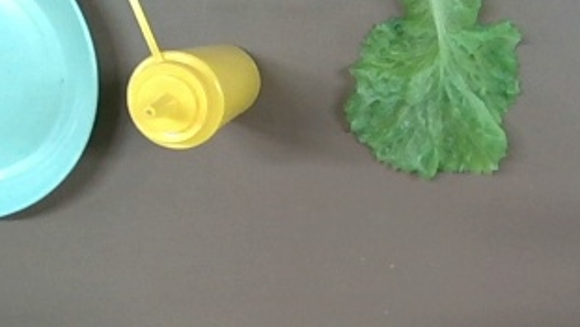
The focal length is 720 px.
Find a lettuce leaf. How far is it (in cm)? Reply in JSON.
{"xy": [437, 70], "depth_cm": 46.4}
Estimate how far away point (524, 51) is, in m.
0.483
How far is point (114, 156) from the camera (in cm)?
49.8
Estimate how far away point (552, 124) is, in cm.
49.8
